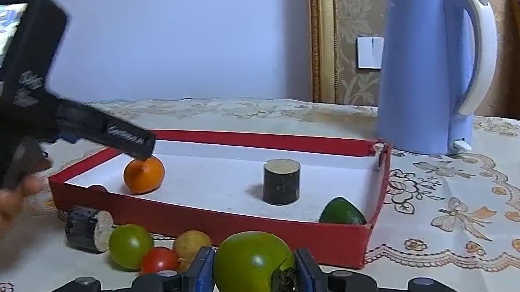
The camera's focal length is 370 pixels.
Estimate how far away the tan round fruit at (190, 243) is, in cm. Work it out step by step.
Real size: about 2.5 cm
Opposite edges: (178, 256), (203, 232)
Apparent size = sqrt((203 - 178)^2 + (256 - 232)^2) = 35 px
Depth = focal length * real size / apparent size = 370 * 2.5 / 35 = 26.4 cm
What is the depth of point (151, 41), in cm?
112.7
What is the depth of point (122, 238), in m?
0.253
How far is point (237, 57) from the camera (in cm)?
111.2
